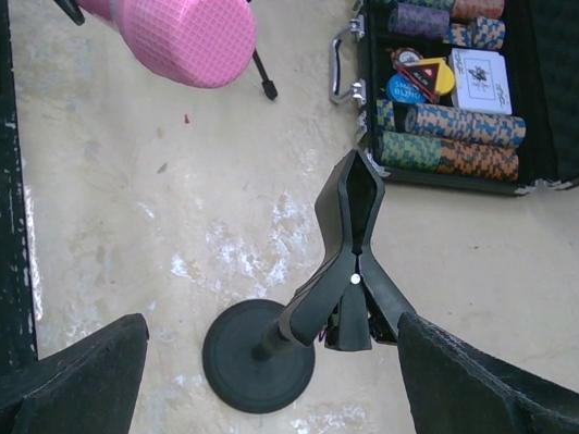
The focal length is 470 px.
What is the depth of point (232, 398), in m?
0.440
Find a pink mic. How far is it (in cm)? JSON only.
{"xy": [191, 37], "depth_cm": 16.6}
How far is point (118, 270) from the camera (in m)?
0.468
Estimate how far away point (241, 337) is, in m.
0.457
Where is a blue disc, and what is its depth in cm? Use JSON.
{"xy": [403, 91], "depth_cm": 56.7}
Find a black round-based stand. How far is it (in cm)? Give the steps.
Location: (258, 381)
Edge pixels: (221, 315), (291, 402)
Span in the image = sqrt((291 - 221)^2 + (402 - 315)^2) = 112 px
Actual span ≈ 10.7 cm
Depth = focal length * actual span / span in the image = 470 * 10.7 / 112 = 44.9 cm
